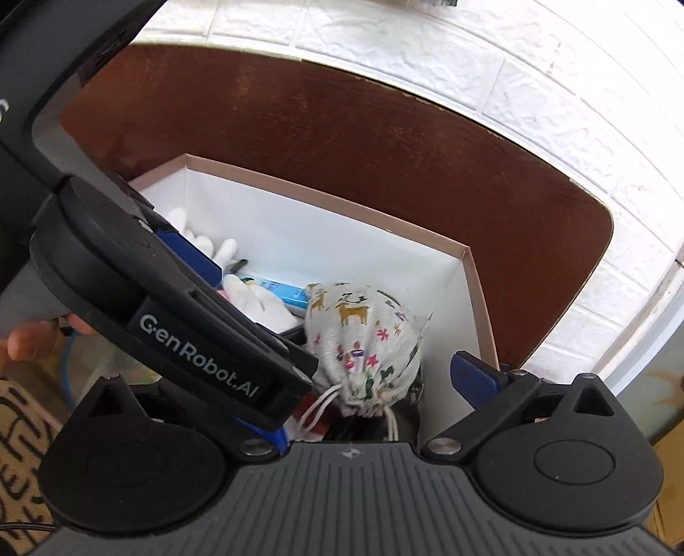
* **range to the surface at (542, 161):** 24.9 cm
* **estimated 3D distance, the pouch seen at (363, 332) to the white brick wall seen at (427, 50):** 26.6 cm
* **the white brick wall seen at (427, 50) camera distance:** 24.6 cm
* **closer: the surface at (197, 415) or the pouch seen at (363, 332):** The surface at (197, 415)
* **camera distance the surface at (537, 313) minus the surface at (530, 198):** 6.0 cm
* **the surface at (555, 306) camera depth:** 32.0 cm
